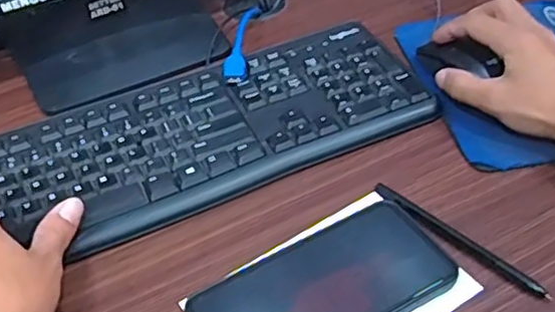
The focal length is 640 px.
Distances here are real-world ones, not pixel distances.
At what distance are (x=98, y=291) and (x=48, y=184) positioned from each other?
103 millimetres

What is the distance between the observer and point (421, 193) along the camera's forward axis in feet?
1.543

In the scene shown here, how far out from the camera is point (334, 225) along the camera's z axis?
1.469 ft

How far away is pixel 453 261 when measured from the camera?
1.371 ft

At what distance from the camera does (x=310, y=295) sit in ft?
1.317

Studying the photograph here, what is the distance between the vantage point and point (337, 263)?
41.8cm

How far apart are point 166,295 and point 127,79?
0.827 feet

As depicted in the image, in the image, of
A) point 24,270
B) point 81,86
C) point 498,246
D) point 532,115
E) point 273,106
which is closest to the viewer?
point 24,270

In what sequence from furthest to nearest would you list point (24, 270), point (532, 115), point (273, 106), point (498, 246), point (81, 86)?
1. point (81, 86)
2. point (273, 106)
3. point (532, 115)
4. point (498, 246)
5. point (24, 270)

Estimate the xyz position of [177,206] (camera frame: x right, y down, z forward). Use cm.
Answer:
(-7.4, 3.7, 47.0)

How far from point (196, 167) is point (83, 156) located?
0.310ft

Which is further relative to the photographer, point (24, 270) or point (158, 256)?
point (158, 256)

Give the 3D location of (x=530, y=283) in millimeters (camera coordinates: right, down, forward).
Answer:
(158, 80, 397)

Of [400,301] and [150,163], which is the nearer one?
[400,301]

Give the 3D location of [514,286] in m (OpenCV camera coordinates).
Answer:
(0.149, 0.082, 0.400)

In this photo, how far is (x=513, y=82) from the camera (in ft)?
1.557

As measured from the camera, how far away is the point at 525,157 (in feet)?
1.583

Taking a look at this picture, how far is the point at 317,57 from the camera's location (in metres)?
0.569

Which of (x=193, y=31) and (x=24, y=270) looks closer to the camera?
(x=24, y=270)

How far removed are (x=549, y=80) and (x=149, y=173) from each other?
0.301 meters

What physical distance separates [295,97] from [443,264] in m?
0.196

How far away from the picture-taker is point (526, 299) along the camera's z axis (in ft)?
1.292

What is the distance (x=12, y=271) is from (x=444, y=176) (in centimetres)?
30.7
